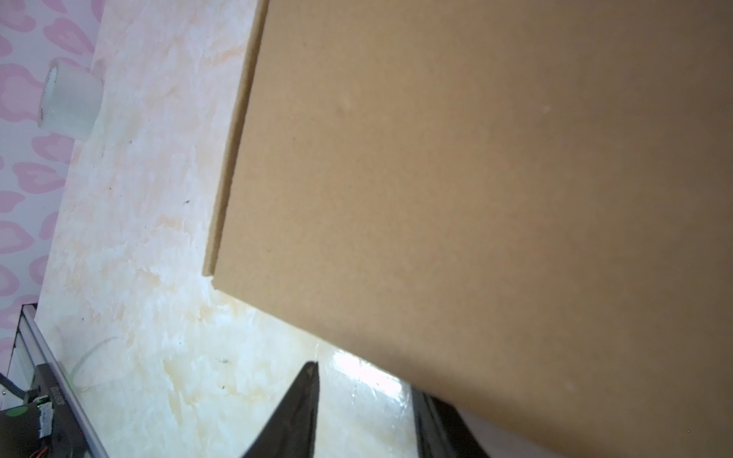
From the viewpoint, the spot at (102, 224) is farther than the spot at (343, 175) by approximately 238 millimeters.
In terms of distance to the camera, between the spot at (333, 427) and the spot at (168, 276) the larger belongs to the spot at (168, 276).
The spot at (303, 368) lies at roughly 88 millimeters from the camera.
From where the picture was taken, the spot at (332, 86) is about 89 millimeters away.
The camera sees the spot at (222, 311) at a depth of 179 millimeters.
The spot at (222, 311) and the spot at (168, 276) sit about 86 millimeters from each other.
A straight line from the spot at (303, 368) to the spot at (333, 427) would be 58 millimeters long.
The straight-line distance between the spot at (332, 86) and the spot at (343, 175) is 30 millimeters.
